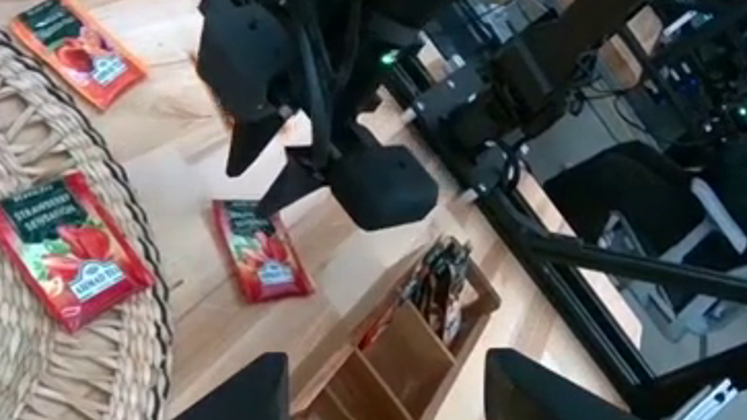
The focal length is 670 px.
Query: To crop the red tea sachet at 54,229 out of the photo while keeping the orange tea sachet at 64,36, which edge should you trim from: bottom or top? Return JSON.
Result: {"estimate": "bottom"}
Query: From the viewpoint of someone looking back toward the camera, is the red tea sachet at 54,229 on their right or left? Return JSON.
Result: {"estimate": "right"}
